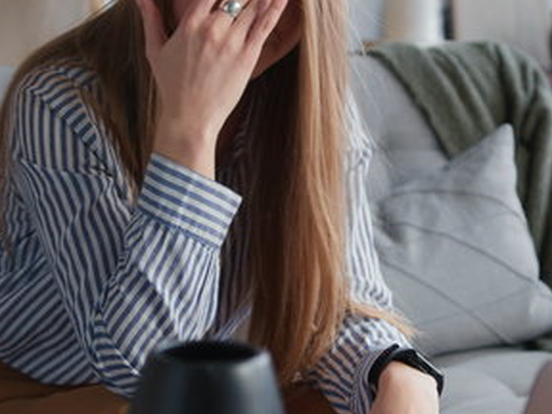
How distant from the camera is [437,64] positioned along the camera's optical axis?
8.18 ft

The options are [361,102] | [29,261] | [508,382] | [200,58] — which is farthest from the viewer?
[361,102]

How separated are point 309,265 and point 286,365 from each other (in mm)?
103

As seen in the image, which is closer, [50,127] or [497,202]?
[50,127]

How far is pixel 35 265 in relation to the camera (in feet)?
4.41

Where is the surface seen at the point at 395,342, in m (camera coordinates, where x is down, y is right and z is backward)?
(0.14, 0.12, -1.28)

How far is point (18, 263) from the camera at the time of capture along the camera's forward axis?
1.36 metres

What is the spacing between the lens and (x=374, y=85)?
2431 mm

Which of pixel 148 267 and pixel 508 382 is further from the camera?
pixel 508 382

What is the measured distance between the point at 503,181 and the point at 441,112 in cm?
22

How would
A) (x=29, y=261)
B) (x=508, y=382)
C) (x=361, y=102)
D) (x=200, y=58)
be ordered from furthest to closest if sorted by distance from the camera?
(x=361, y=102) → (x=508, y=382) → (x=29, y=261) → (x=200, y=58)

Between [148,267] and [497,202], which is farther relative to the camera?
[497,202]

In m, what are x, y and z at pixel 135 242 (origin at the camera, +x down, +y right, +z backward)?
(0.03, -0.12, -1.13)

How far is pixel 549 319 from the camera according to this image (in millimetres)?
2191

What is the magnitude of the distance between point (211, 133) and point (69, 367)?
0.35 metres

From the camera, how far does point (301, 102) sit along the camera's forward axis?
1.28 m

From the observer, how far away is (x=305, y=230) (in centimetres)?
130

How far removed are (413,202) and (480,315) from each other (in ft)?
0.77

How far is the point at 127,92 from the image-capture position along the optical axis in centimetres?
132

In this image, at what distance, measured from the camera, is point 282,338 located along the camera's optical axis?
1313 mm

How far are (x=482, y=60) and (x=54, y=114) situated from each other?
1.44 metres

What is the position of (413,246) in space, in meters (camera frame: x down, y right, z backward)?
(0.07, 0.23, -2.17)

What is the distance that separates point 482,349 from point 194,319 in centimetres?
113
